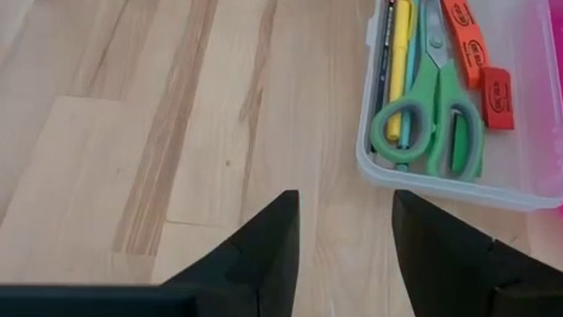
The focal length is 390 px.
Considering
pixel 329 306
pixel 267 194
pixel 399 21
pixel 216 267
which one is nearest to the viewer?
pixel 216 267

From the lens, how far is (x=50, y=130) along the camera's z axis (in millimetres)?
272

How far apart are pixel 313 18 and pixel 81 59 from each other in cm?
18.1

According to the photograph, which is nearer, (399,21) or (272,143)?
(272,143)

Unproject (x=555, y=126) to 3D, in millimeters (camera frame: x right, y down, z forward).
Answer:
(184, -21, 248)

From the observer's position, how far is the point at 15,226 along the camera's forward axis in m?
0.247

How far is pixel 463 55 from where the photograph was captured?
0.960 ft

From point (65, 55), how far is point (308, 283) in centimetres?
24.0

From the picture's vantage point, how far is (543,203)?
22.4 cm

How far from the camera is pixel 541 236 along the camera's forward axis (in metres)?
0.253

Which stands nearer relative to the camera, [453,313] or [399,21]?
[453,313]

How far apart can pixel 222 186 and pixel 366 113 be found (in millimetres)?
107

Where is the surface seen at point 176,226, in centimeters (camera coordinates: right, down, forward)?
(-6.4, 4.2, 24.9)

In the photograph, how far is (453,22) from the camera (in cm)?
30.6

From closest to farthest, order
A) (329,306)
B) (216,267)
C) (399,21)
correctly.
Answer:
(216,267)
(329,306)
(399,21)

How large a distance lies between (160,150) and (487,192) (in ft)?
0.695

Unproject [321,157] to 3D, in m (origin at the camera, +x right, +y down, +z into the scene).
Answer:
(0.028, -0.001, 0.270)

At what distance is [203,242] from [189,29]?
167 mm

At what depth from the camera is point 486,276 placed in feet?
0.196

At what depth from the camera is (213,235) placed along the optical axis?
0.814 feet

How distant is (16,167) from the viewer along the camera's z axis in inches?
10.28

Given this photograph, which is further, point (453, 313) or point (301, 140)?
point (301, 140)

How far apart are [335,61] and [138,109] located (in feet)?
0.493
